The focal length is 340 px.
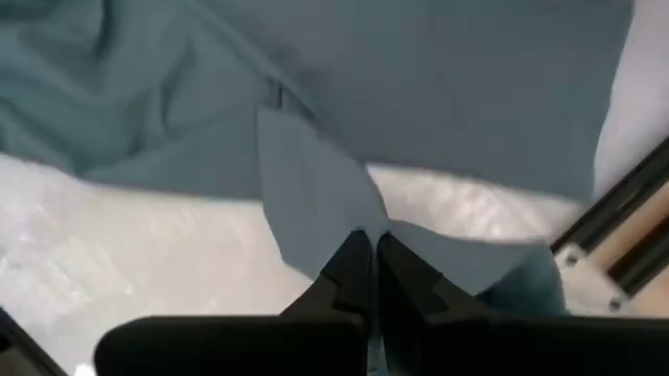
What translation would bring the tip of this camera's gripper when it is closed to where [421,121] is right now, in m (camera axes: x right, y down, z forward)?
(0.070, -0.083, 0.212)

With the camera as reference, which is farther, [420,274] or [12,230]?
[12,230]

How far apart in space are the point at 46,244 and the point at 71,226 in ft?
0.107

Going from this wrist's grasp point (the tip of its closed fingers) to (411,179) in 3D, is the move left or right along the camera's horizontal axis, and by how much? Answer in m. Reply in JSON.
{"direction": "right", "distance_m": 0.061}

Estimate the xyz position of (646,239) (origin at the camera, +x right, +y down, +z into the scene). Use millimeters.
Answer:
(283, 46, 308)

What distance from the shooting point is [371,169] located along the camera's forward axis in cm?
32.9

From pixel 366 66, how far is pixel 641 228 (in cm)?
29.5

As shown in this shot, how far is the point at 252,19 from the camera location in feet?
1.040

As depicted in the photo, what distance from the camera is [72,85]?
0.997ft

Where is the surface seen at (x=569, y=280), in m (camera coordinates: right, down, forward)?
(0.209, 0.082, 0.303)

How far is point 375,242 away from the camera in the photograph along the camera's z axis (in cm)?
9.7

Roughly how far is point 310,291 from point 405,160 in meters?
0.271

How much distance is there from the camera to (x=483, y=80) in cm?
31.7

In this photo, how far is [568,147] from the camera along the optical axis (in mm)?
318

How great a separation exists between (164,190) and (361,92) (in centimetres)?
20.9

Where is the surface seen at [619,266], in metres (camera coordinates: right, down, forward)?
(0.259, 0.071, 0.308)

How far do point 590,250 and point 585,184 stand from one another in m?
0.061

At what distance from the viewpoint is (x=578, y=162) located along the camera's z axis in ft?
1.040

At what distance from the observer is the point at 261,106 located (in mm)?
310

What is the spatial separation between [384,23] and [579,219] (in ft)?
0.855

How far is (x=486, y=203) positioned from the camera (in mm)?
325

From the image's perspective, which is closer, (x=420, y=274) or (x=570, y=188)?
(x=420, y=274)

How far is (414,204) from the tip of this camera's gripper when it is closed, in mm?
227

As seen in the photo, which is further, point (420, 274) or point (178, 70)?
point (178, 70)

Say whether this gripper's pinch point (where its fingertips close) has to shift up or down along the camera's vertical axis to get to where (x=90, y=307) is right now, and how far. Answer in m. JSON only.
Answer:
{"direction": "down", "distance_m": 0.100}
